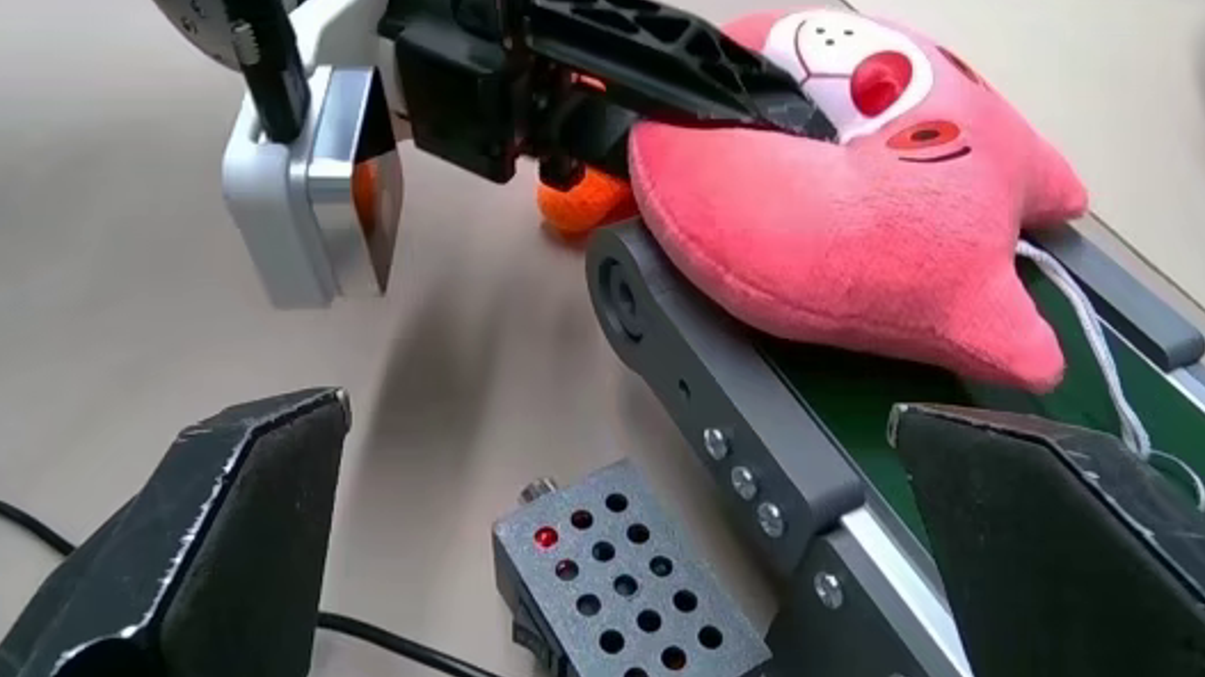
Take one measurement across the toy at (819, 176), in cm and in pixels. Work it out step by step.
Actual size ≈ 10.4 cm
Endpoints: (629, 137), (1048, 224)
Size in the image = √((1048 - 629)² + (224 - 137)²) = 428 px
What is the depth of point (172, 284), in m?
0.30
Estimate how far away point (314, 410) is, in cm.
8.9
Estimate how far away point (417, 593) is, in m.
0.23
